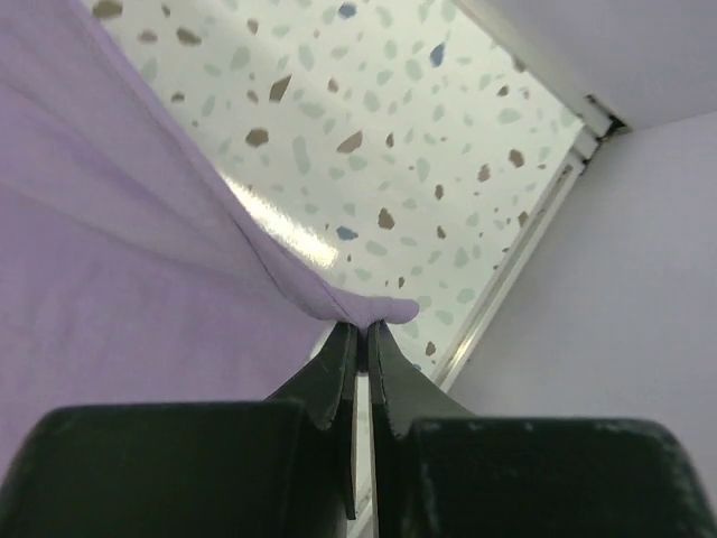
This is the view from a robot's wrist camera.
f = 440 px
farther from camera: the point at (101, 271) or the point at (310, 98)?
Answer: point at (310, 98)
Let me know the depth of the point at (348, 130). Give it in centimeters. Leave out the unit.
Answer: 38.7
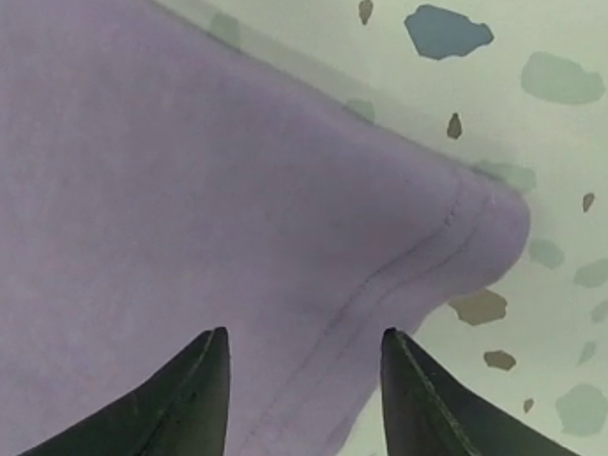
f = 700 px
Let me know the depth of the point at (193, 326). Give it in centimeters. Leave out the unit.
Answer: 18.3
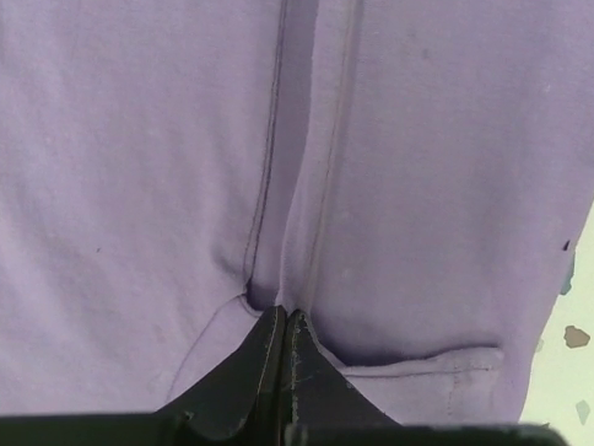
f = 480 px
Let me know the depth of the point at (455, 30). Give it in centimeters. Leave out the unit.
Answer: 14.7
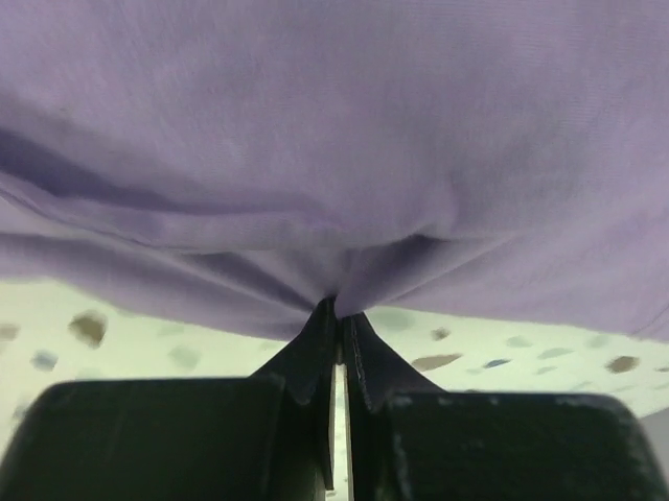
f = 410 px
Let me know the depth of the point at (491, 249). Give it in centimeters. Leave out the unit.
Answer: 13.3
